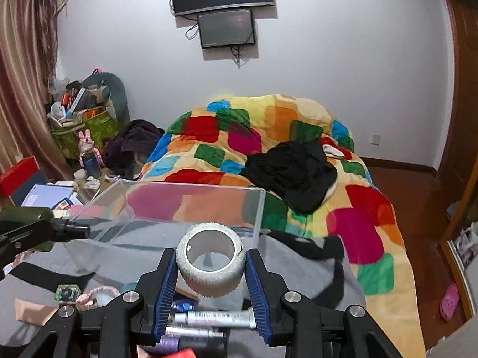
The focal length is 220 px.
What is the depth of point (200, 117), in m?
0.852
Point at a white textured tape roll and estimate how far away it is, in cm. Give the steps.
Position in the image: (210, 237)
Endpoints: (210, 222), (210, 296)
Size in the image = 296 - 222 = 74 px
Physical size ≈ 4.2 cm
Depth = focal length · physical size / size in the image = 220 · 4.2 / 74 = 12.5 cm
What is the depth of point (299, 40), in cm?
116.7
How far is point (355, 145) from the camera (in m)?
1.541
